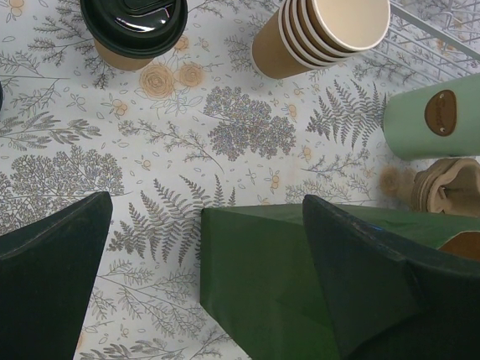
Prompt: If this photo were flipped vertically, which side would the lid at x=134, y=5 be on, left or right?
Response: left

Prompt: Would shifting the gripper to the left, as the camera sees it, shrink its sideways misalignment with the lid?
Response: yes

